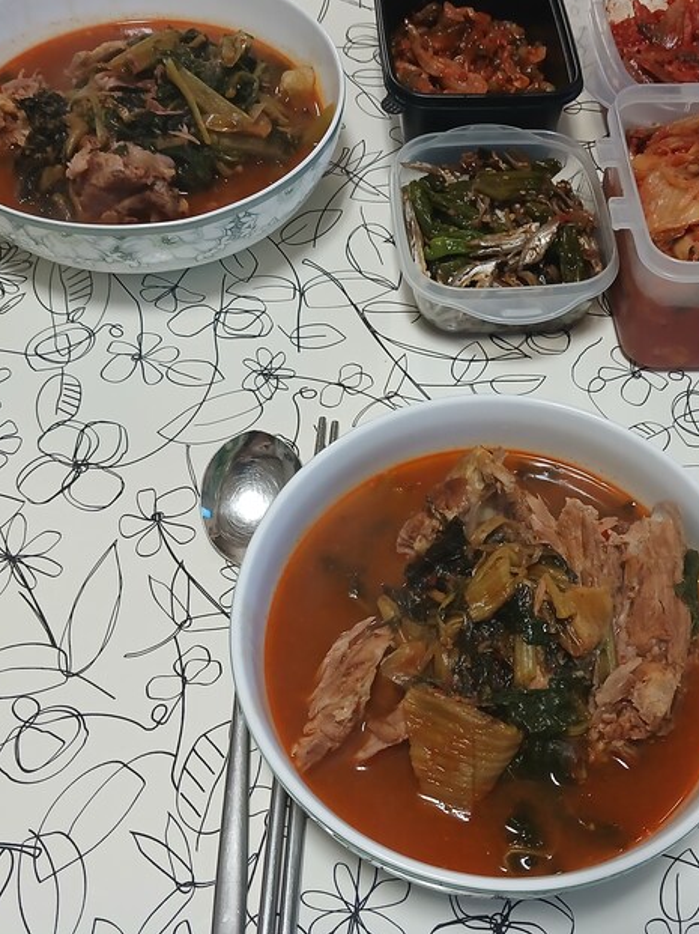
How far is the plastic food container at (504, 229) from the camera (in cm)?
52.9
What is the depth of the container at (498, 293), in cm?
52.9
